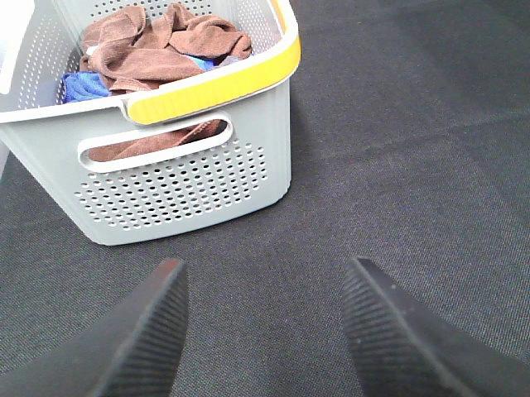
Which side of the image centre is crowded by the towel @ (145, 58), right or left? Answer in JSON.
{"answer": "left"}

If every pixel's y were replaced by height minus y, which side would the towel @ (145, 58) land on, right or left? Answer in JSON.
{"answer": "left"}

